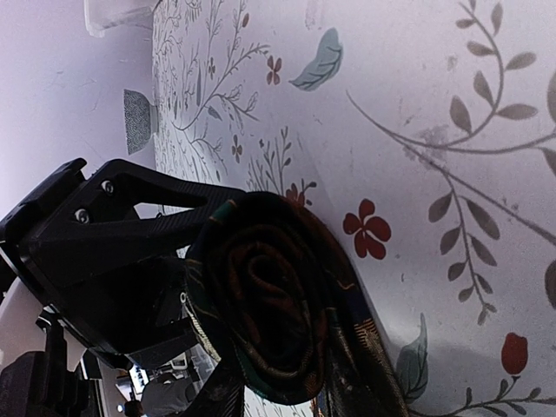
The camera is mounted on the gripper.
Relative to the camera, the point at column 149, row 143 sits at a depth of 24 in.
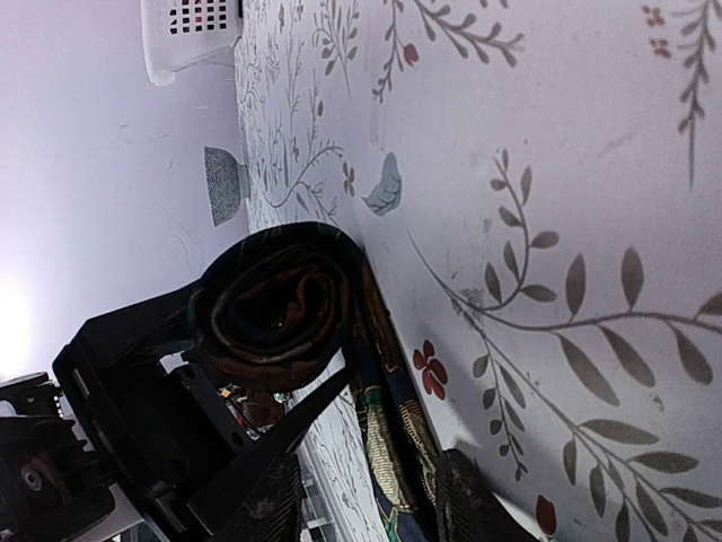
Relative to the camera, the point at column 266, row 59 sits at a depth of 10 in.
